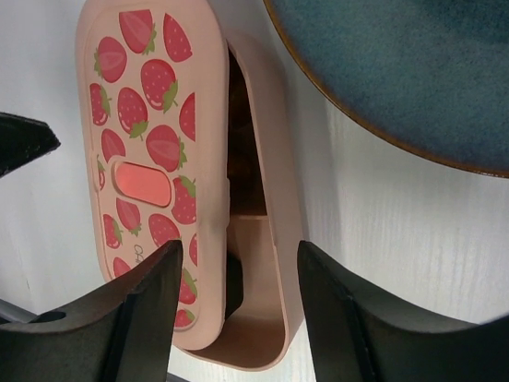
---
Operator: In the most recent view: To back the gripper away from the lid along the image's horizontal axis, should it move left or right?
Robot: right
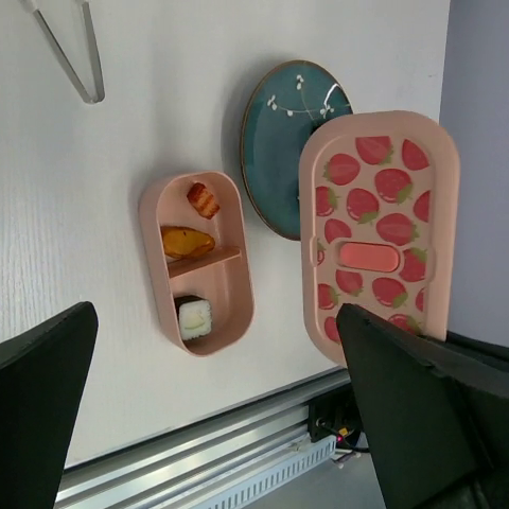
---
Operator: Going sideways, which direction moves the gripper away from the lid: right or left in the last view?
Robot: left
